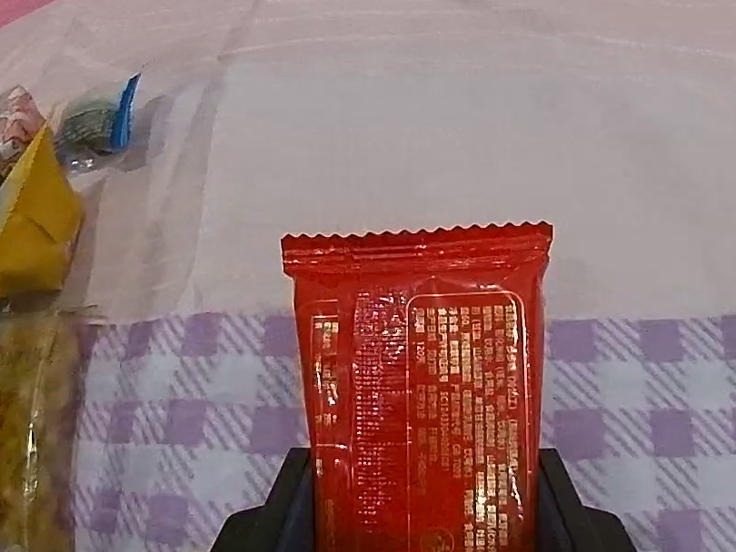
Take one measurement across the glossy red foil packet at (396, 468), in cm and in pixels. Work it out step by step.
True span: about 4.2 cm
Opposite edges: (315, 470), (535, 466)
Span in pixels = sqrt((535 - 315)^2 + (470 - 466)^2) = 220 px
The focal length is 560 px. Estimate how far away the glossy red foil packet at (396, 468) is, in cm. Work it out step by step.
Depth = focal length * true span / span in pixels = 560 * 4.2 / 220 = 10.7 cm
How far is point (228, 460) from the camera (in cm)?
13.4
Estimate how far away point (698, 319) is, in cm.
13.6
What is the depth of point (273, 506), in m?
0.091
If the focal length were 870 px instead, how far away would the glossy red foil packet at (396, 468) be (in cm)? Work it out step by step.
Depth = focal length * true span / span in pixels = 870 * 4.2 / 220 = 16.6 cm
